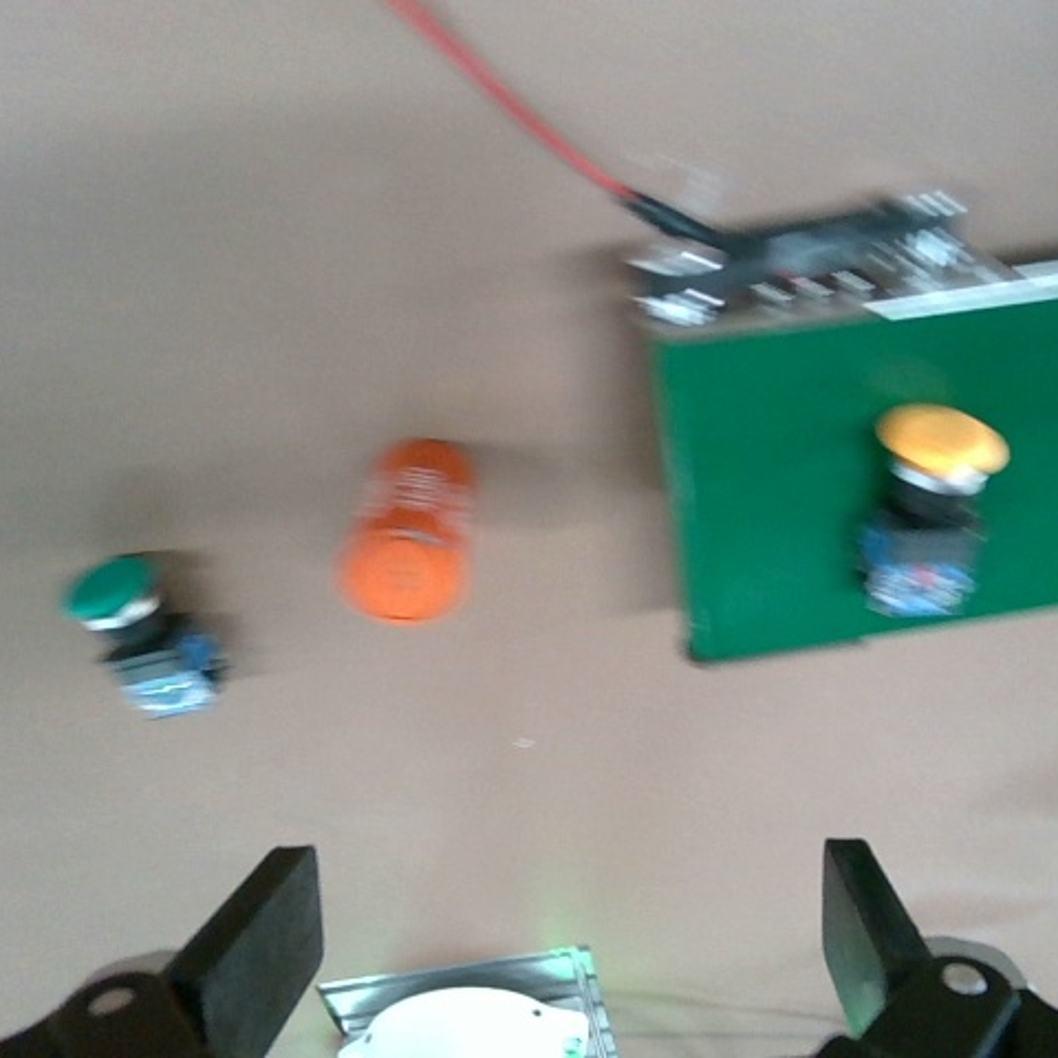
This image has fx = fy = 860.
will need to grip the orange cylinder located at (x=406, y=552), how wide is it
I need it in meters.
approximately 0.042 m
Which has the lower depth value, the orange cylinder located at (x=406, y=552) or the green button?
the orange cylinder
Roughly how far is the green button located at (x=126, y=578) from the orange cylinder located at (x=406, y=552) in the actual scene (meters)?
approximately 0.160 m
